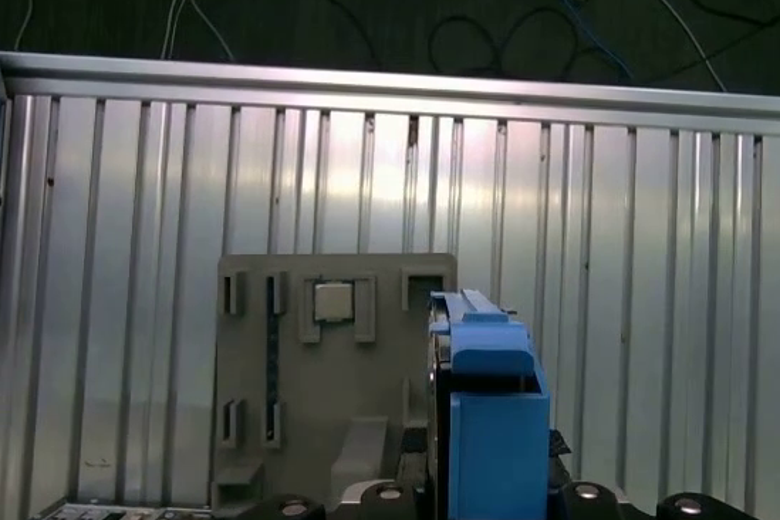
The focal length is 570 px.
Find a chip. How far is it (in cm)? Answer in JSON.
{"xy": [333, 301], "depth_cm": 48.2}
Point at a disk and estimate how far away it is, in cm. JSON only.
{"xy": [489, 416], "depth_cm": 11.6}
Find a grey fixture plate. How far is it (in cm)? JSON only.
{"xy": [338, 374], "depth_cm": 48.9}
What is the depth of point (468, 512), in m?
0.115
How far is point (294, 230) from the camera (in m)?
0.503
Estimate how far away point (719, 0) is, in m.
1.404
